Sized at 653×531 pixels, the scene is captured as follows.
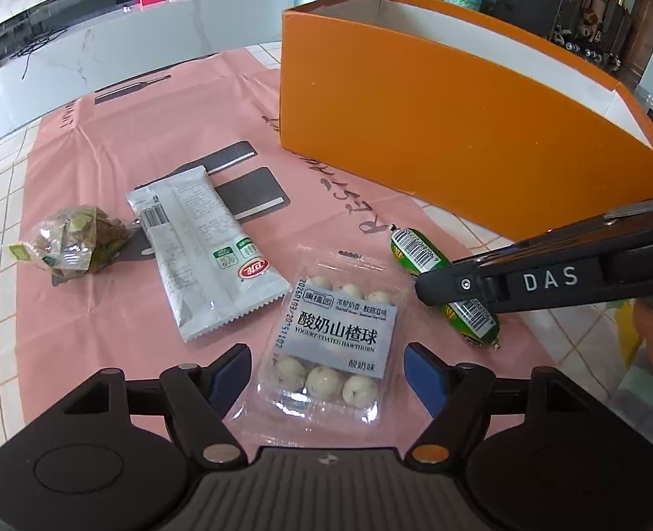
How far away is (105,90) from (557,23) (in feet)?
12.527

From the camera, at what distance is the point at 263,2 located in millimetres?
1308

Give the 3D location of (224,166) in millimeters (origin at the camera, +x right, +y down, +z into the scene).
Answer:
(-79, -76, 261)

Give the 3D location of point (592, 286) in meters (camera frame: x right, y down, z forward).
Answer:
(0.085, 0.007, 0.091)

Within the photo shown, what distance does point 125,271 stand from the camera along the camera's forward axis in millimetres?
198

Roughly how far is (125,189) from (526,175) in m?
0.288

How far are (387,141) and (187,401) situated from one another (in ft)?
0.687

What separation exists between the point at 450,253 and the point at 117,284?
0.215 m

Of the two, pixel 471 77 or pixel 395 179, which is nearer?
pixel 471 77

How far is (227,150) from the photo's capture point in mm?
272

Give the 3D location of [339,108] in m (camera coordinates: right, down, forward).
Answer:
(0.009, -0.108, 0.229)

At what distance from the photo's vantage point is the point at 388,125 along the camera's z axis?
0.731ft

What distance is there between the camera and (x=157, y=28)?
114.2 cm

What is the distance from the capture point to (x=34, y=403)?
0.140 metres

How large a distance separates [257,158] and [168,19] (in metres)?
1.435

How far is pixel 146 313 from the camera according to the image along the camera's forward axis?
7.23 inches

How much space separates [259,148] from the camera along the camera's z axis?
277mm

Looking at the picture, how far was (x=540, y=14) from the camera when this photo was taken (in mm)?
2072

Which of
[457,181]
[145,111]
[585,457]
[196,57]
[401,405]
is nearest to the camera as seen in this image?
[585,457]

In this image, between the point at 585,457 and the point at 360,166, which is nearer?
the point at 585,457

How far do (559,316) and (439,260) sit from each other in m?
0.102

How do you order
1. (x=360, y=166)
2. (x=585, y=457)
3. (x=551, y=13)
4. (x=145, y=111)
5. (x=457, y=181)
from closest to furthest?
(x=585, y=457) → (x=457, y=181) → (x=360, y=166) → (x=145, y=111) → (x=551, y=13)

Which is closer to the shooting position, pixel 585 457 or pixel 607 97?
pixel 585 457
